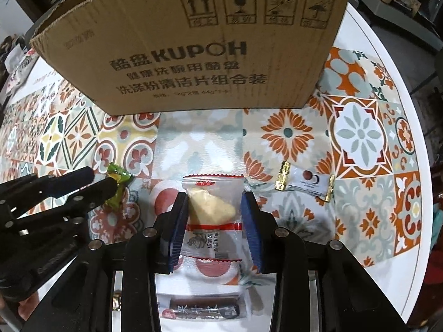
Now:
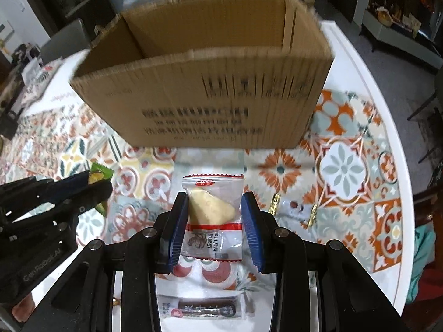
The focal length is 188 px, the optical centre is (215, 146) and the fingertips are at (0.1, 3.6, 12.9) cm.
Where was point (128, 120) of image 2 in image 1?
[96, 78]
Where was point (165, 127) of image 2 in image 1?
[141, 83]
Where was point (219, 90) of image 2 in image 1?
[206, 15]
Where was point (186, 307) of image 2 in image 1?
[180, 307]
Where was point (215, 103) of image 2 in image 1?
[201, 36]
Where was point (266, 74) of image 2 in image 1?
out of view
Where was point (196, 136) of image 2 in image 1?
[181, 91]
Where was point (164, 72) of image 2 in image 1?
out of view
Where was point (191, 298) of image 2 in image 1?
[191, 296]
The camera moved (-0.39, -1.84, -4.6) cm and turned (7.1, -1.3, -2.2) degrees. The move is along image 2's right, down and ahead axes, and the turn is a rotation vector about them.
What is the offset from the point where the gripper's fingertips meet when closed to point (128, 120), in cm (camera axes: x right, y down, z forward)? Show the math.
Match in image 1: (96, 78)
Lens distortion: too large to triangulate
Estimated depth ≈ 18.9 cm
Right of the camera ≈ -9.5 cm
Down from the camera ≈ -2.9 cm
Offset = (right, down, depth) − fingertips = (-9.5, -2.9, 18.9) − (0.1, 3.6, 12.9) = (-9.6, -6.5, 6.0) cm
Is that point where the fingertips would close? no
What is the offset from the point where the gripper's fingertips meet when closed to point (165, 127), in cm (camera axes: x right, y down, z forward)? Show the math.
Match in image 1: (141, 83)
Lens distortion: too large to triangulate
Estimated depth ≈ 20.2 cm
Right of the camera = (x − centre x) × depth / focal length = (165 − 215) × 20.2 / 188 = -5.4 cm
Down from the camera = (y − centre y) × depth / focal length = (127 − 146) × 20.2 / 188 = -2.0 cm
Offset = (right, down, depth) − fingertips = (-5.4, -2.0, 20.2) − (0.1, 3.6, 12.9) = (-5.5, -5.6, 7.3) cm
Is that point where the fingertips would close? no
